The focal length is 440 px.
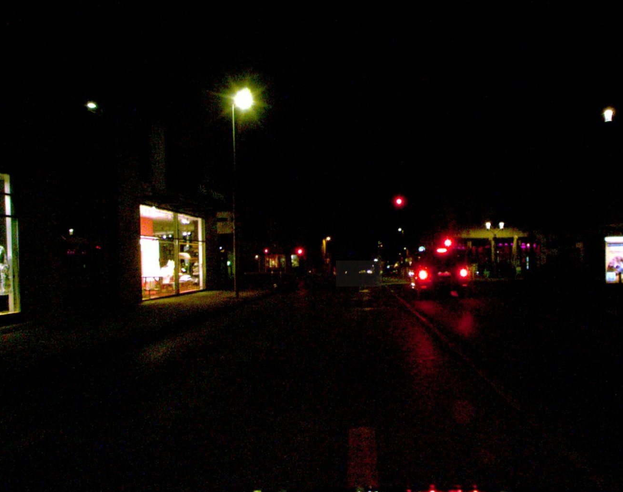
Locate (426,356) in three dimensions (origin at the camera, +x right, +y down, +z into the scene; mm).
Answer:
(2078, 1874, 7107)

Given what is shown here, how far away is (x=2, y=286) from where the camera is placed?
36.0ft

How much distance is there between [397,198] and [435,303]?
62.6 feet

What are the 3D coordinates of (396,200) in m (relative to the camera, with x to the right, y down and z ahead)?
(7.17, -3.51, 33.45)

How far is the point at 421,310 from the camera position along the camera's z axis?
13487 mm

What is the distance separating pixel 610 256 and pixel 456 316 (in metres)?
9.42

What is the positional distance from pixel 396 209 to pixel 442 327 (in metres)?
24.6

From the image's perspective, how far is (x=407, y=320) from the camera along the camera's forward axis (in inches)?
448

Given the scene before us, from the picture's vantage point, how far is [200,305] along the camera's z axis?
53.1 feet

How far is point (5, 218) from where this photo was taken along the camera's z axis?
11263 millimetres

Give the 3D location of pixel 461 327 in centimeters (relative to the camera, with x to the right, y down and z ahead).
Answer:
(371, 193, 982)

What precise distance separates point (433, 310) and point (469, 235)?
26045 millimetres

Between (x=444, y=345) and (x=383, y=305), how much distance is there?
7.80 m

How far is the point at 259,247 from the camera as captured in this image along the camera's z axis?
179 ft

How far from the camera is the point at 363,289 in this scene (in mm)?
24062

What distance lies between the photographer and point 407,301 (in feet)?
54.0

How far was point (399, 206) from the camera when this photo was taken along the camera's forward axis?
33.6m
